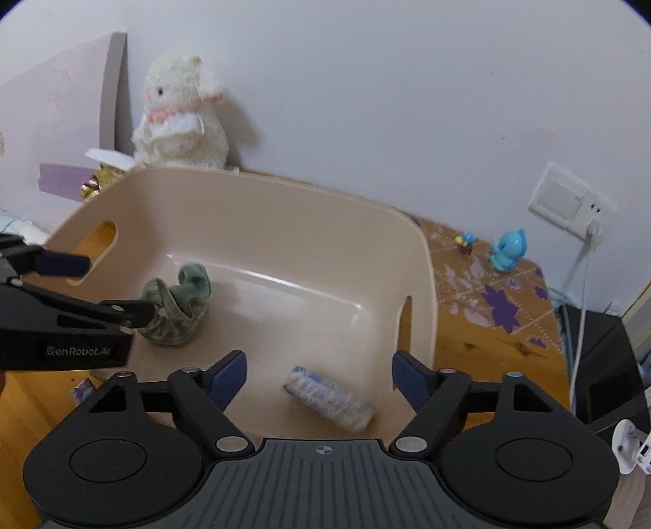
Operator: Length of the straight line joining the beige plastic bin at (285, 211) and the crumpled green cloth at (178, 310) (centimetres)?
Robot: Around 13.2cm, point to point.
Operator: How far from the camera would you say the white plush rabbit at (178, 118) is (centimetres)?
Robot: Close to 35.5cm.
Operator: What distance is the wall socket at (570, 199) from the camera at (centimetres)?
Robot: Roughly 36.4cm from the viewpoint.
Operator: what's the gap in depth from the small blue-and-white wrapped packet at (327, 397) to pixel (354, 43)
Answer in centimetres.
Robot: My estimate is 10.3cm.
Operator: Depth estimate for the small toy at (466, 239), please. Answer in centimetres.
Robot: 42.2cm, roughly.
Operator: Tell me how far into the scene the crumpled green cloth at (178, 310) sits, measured from the camera. Answer in centimetres.
Robot: The camera is 24.2cm from the crumpled green cloth at (178, 310).
Operator: Tell me the distance from the viewpoint to the beige plastic bin at (285, 211). Answer in centimetres.
Robot: Close to 27.7cm.
